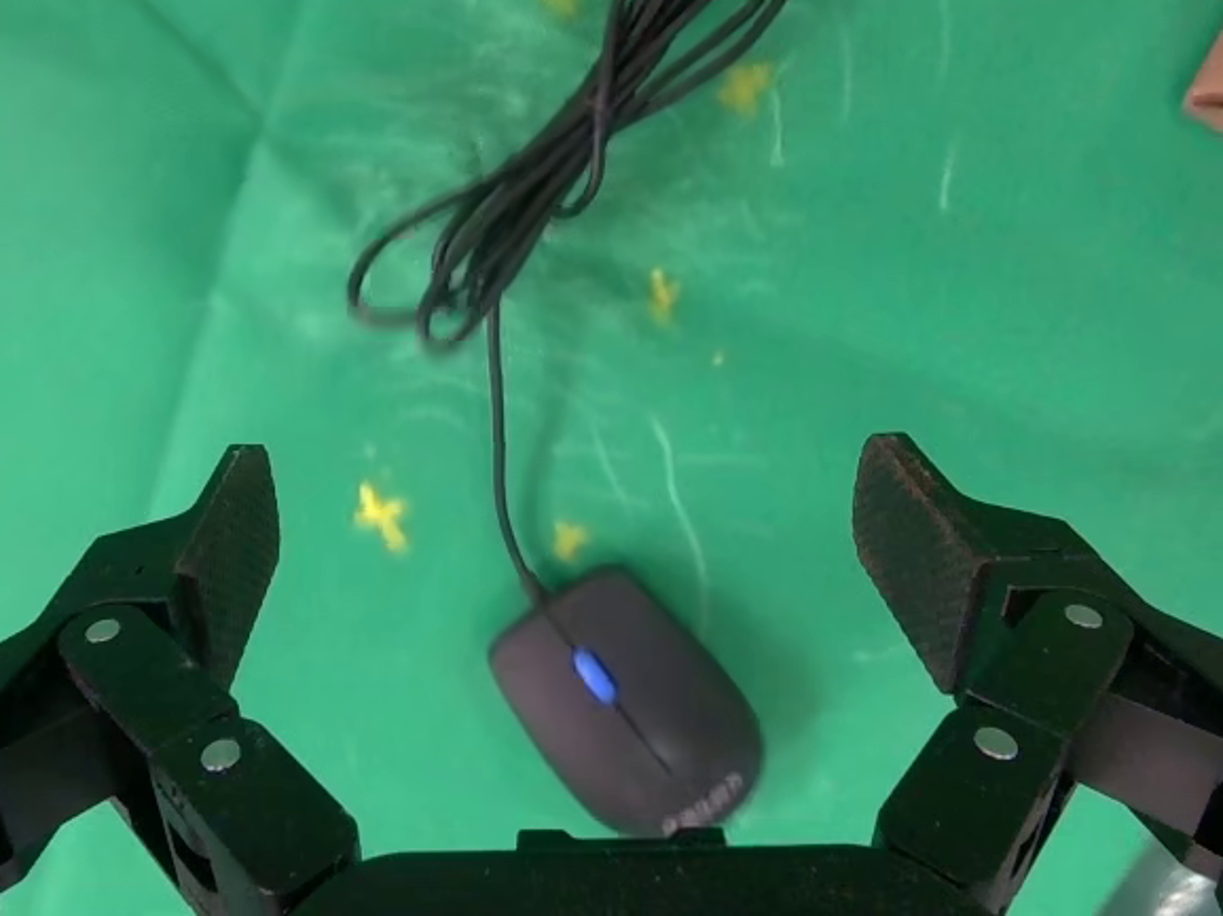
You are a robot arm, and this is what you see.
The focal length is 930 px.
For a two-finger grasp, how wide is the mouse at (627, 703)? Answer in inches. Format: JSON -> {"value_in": 2.4}
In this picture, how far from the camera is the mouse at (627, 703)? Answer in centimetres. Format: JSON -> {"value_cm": 28.6}
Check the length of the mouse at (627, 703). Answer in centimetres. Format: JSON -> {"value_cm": 9.1}
